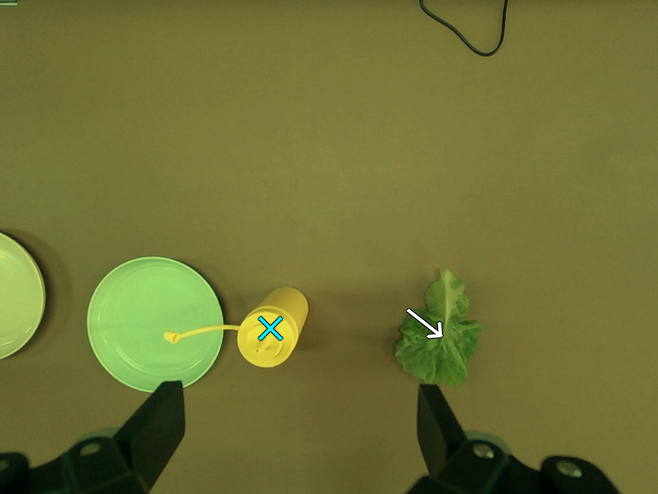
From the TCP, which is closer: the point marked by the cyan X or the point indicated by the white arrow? the point marked by the cyan X
